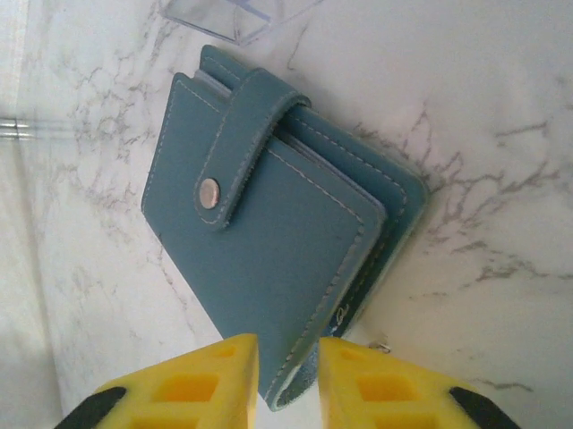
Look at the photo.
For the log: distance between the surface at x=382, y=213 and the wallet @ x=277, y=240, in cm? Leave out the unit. 3.2
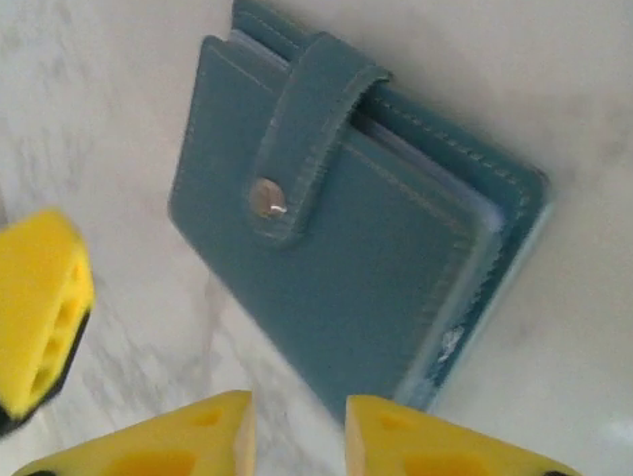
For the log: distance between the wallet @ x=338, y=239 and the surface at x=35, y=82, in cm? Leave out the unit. 31.4
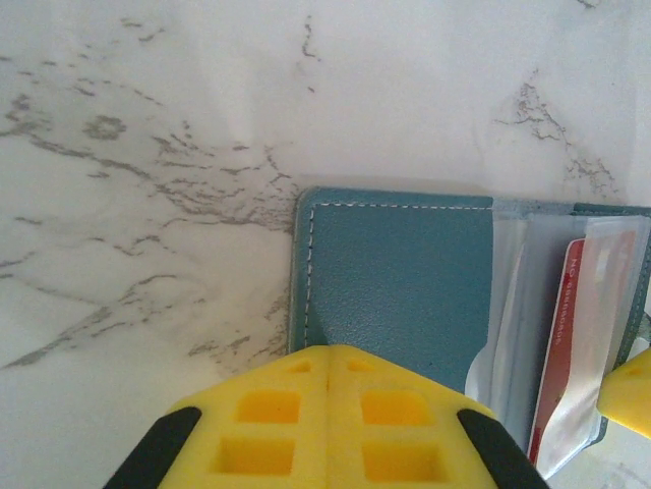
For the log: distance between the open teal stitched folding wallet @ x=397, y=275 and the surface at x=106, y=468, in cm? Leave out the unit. 7.3
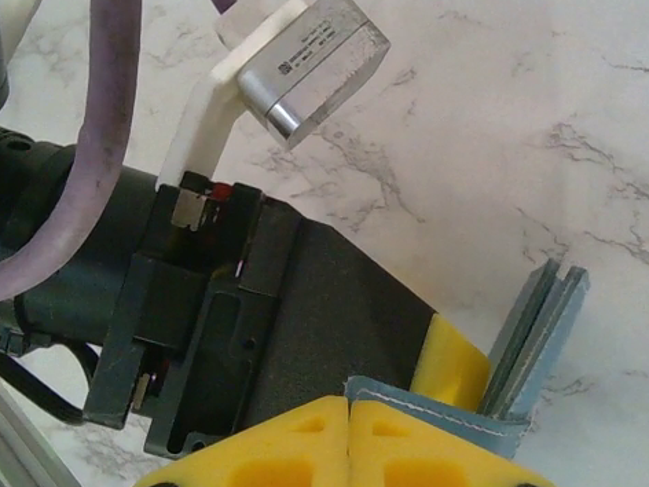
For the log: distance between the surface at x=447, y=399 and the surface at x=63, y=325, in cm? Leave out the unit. 10.6
